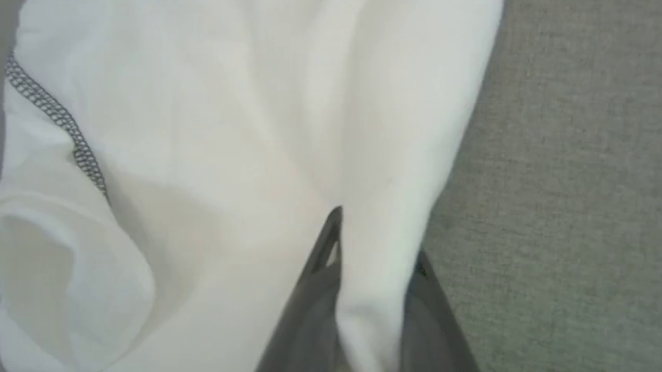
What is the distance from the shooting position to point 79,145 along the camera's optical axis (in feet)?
0.509

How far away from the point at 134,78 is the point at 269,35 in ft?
0.196

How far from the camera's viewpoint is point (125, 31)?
154mm

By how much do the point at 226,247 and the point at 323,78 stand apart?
0.068m

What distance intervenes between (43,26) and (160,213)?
9.1 centimetres

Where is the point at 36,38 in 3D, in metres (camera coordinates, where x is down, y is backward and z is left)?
(-0.059, -0.154, 0.118)

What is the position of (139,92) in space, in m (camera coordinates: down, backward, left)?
(-0.037, -0.153, 0.076)

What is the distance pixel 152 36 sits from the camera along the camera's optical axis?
153 mm

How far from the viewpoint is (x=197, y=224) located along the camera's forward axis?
14.3 cm

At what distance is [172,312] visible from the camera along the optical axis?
0.142 m

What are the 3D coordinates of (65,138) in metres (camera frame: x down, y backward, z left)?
(-0.019, -0.155, 0.107)

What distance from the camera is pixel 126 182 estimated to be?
0.153m

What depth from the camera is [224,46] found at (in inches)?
5.78

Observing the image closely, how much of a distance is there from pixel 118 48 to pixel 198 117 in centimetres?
4.5

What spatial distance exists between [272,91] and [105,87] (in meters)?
0.072

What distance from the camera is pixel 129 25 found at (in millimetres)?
154

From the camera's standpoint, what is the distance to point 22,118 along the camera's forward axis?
0.157 meters
